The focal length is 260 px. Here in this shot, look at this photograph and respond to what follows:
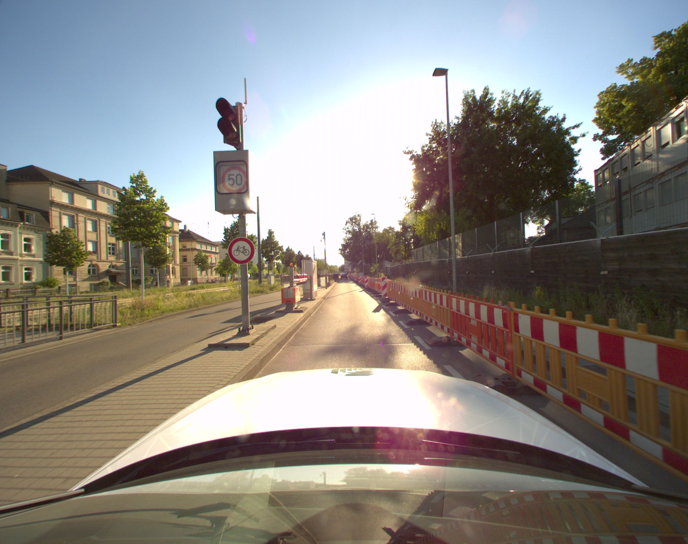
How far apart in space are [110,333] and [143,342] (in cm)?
202

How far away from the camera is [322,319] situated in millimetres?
8619

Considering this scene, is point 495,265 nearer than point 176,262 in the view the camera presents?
Yes

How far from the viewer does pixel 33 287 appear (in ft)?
107

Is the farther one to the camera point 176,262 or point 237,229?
point 176,262

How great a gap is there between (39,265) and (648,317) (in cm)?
5761

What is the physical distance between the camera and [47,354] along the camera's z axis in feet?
16.9

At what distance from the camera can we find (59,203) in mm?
37913

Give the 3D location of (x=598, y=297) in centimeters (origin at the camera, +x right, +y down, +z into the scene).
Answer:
(607, 65, 627)

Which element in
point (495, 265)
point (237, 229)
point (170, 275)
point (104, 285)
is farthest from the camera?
point (170, 275)

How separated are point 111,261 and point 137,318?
169 ft

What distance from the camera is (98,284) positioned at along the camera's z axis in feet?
135

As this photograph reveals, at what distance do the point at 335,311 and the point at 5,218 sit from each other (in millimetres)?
46810

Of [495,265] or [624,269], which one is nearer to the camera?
[624,269]

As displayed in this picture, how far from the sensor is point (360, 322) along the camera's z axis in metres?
8.09

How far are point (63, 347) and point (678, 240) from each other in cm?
1300

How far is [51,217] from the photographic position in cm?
3730

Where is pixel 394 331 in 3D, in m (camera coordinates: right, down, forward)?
(1.20, 1.59, 6.82)

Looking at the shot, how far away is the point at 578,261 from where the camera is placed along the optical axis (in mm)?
7229

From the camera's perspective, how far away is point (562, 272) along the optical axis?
778cm

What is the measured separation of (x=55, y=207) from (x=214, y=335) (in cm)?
5214

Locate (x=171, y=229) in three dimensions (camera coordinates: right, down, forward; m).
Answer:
(-7.77, -1.78, 11.26)

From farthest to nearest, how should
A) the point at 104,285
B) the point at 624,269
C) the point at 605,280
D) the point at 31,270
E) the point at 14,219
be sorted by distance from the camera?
the point at 104,285, the point at 31,270, the point at 14,219, the point at 605,280, the point at 624,269
